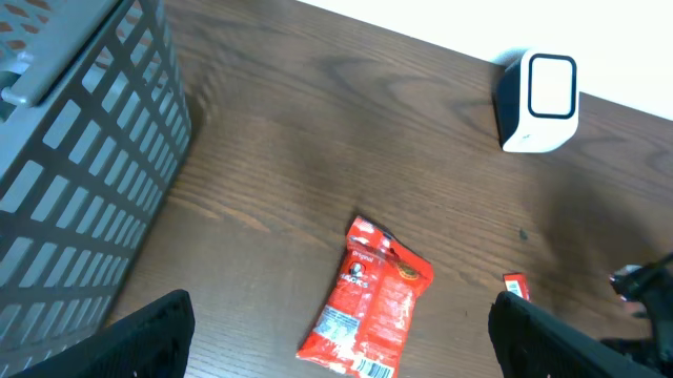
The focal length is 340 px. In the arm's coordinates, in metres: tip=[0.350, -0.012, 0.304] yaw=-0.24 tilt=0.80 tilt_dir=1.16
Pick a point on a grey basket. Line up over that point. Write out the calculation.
Grey basket: pixel (97, 125)
Where the gripper would land: (287, 306)
Gap right in the image ≈ -0.128 m
Gap up in the image ≈ 0.101 m
Image right, in the arm's axes = (cos(yaw), sin(yaw)) = (cos(-0.24), sin(-0.24)) = (0.971, -0.238)
Image up, in the arm's axes = (-sin(yaw), cos(yaw)) = (0.238, 0.971)
Move = gap right × image right + gap up × image up = -0.128 × (0.971, -0.238) + 0.101 × (0.238, 0.971) = (-0.100, 0.129) m
Target = tip + move = (0.350, -0.012) + (-0.100, 0.129) = (0.250, 0.117) m
Length of the move = √((-0.100)² + 0.129²) = 0.163 m
Already lined up (within 0.02 m)? 0.163 ≥ 0.02, so no
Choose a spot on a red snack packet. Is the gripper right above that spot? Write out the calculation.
Red snack packet: pixel (355, 340)
Where the gripper would land: (287, 306)
Gap right in the image ≈ 0.073 m
Gap up in the image ≈ -0.034 m
Image right, in the arm's axes = (cos(yaw), sin(yaw)) = (cos(-0.24), sin(-0.24)) = (0.971, -0.238)
Image up, in the arm's axes = (-sin(yaw), cos(yaw)) = (0.238, 0.971)
Move = gap right × image right + gap up × image up = 0.073 × (0.971, -0.238) + (-0.034) × (0.238, 0.971) = (0.063, -0.050) m
Target = tip + move = (0.350, -0.012) + (0.063, -0.050) = (0.413, -0.062) m
Length of the move = √(0.063² + (-0.050)²) = 0.080 m
Lined up (within 0.02 m)? 0.080 ≥ 0.02, so no
